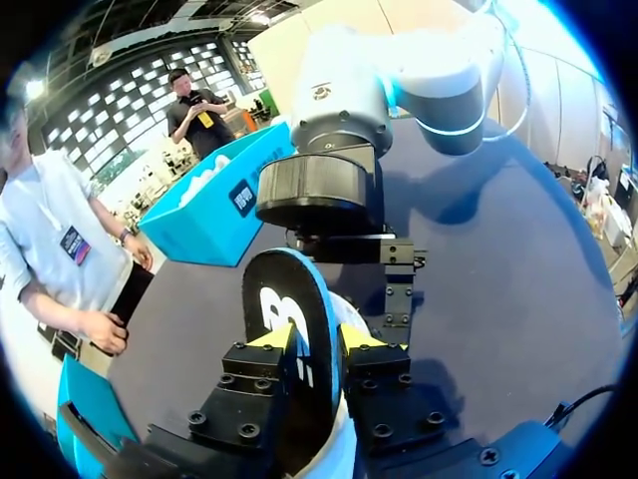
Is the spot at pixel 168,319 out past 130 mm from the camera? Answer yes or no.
yes
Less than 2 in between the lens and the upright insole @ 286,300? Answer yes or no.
no
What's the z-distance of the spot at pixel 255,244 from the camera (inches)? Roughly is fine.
approx. 15 in
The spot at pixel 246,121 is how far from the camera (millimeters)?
approx. 2956 mm
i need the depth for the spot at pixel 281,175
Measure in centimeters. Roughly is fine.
approx. 10 cm
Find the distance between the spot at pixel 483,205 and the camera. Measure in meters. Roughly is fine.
approx. 0.24 m
